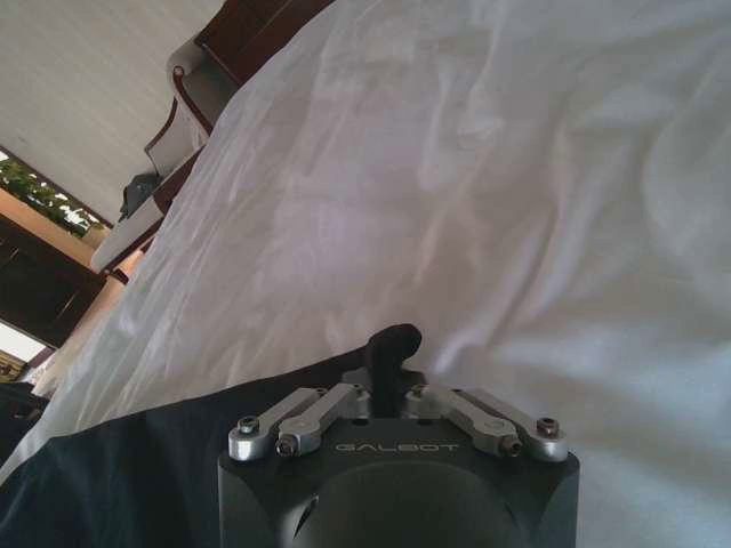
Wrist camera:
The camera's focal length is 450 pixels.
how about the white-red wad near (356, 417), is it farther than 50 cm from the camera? This photo doesn't show any white-red wad.
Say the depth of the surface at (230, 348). In camera coordinates, the surface at (230, 348) has a depth of 36.7 cm.
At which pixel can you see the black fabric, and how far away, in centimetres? (137, 478), 31.0 cm
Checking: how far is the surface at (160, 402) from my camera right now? Measured from the camera, the surface at (160, 402) is 38.3 cm away.
